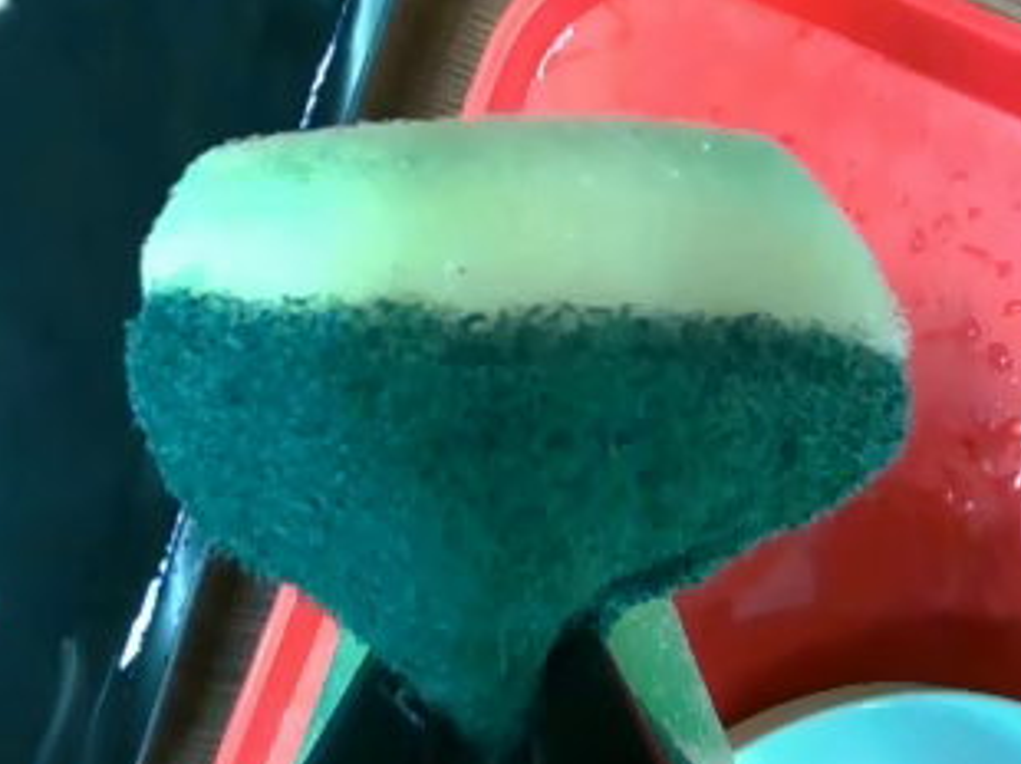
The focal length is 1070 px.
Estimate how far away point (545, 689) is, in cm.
7.8
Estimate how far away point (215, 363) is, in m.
0.07
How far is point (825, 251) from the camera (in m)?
0.08
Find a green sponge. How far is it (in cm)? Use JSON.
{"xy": [531, 403], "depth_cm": 7.0}
